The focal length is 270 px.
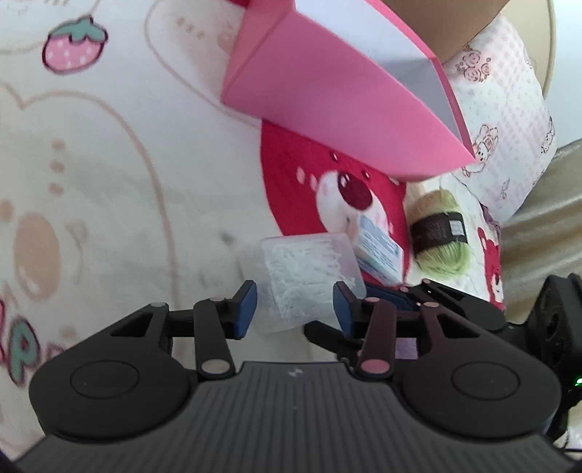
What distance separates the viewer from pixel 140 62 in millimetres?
165

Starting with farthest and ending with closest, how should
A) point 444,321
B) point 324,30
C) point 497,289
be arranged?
point 497,289, point 324,30, point 444,321

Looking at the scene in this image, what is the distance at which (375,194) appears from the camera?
0.299 meters

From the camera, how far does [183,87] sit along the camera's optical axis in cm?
18.6

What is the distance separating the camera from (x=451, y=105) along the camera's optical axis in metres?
0.309

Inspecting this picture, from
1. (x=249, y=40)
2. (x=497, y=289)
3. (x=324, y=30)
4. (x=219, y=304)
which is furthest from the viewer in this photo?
(x=497, y=289)

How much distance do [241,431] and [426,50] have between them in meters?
0.469

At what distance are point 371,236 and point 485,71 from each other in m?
0.442

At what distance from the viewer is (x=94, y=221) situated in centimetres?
12.5

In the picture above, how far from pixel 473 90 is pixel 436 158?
0.277 metres

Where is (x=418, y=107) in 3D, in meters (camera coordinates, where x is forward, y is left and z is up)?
(0.198, -0.106, 0.100)

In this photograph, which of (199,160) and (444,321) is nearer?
(444,321)

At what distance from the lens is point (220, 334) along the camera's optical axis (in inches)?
3.02

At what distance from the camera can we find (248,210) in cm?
19.5

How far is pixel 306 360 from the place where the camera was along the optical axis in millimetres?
184

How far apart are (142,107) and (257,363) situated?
0.184 metres

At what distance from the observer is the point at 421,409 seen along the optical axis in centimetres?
4.3

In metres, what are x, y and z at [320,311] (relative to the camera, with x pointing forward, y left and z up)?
(0.153, -0.016, -0.051)

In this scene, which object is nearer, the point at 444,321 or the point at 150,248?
the point at 444,321

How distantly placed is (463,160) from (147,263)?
333 mm

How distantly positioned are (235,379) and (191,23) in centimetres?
29.7

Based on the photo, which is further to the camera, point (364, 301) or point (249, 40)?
point (249, 40)

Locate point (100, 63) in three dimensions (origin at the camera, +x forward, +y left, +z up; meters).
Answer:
(0.141, 0.150, 0.125)
